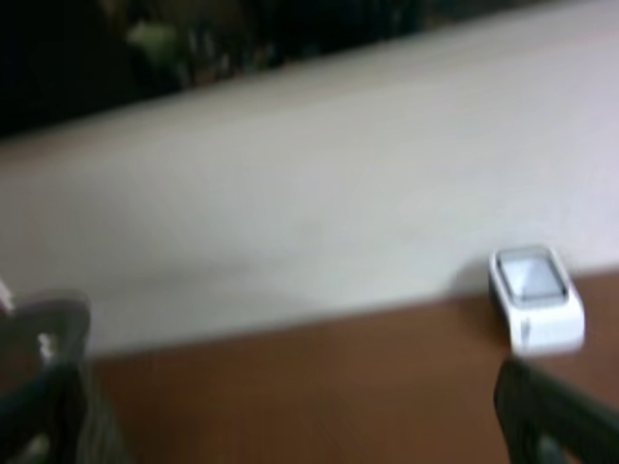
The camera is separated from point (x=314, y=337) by 68.4 centimeters.
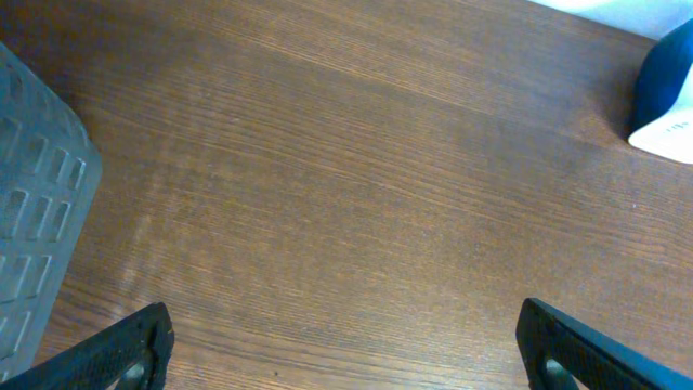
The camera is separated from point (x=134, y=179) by 29.9 centimeters.
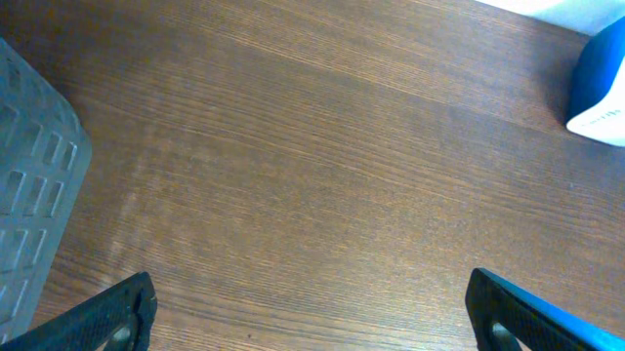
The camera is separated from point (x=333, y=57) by 35.0 centimeters.
